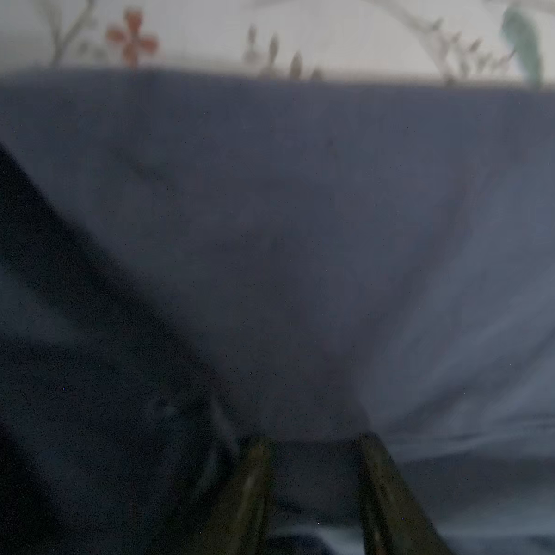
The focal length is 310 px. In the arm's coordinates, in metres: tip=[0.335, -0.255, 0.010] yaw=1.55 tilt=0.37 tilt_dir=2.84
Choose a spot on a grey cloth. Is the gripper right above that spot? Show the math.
Grey cloth: at (484, 274)
Going straight down, the gripper lands at: (317, 451)
Offset right in the picture ≈ 0.054 m
Offset up in the picture ≈ 0.050 m
Picture right, in the arm's axes = (cos(yaw), sin(yaw)) = (cos(1.55), sin(1.55)) = (0.021, 1.000)
Picture up, in the arm's axes = (-sin(yaw), cos(yaw)) = (-1.000, 0.021)
Move = offset right * picture right + offset up * picture up = 0.054 * (0.021, 1.000) + 0.050 * (-1.000, 0.021) = (-0.049, 0.055) m
New position = tip + move = (0.335, -0.255) + (-0.049, 0.055) = (0.286, -0.200) m
Distance to move = sqrt((-0.049)^2 + 0.055^2) = 0.074 m
Lined up (within 0.02 m)? 0.074 >= 0.02, so no
